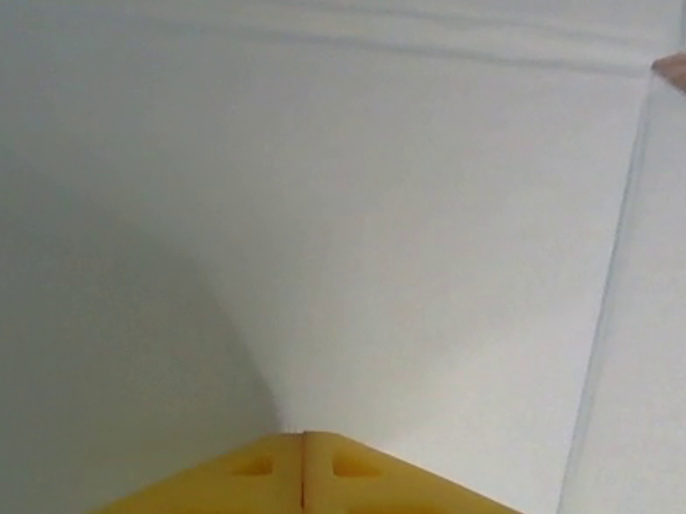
What distance separates pixel column 546, row 495 from the camera? Tell me briefly. -> Somewhere near 127 mm.
Please tell me whether pixel column 62, row 425 or pixel column 492, row 364 is farther from the camera. Tell me briefly. -> Pixel column 492, row 364 is further.
Estimate the distance that separates pixel column 220, row 102 and pixel column 506, row 353. Tell me briefly. -> approx 62 mm
